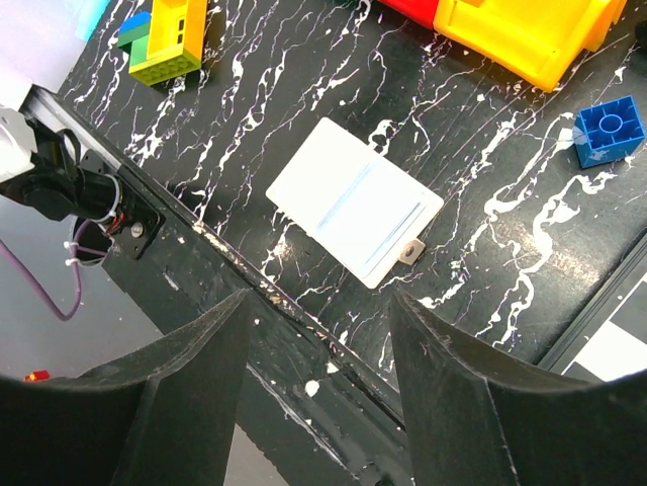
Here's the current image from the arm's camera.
Test item: indicate whether the yellow bin at pixel x=529, y=37 is located left or right of the gripper.
[A] right [B] left
Answer: [A] right
What's the approach distance from the fingertips to the yellow bin at pixel x=529, y=37?
[A] 0.233 metres [B] 0.427 metres
Answer: [A] 0.233 metres
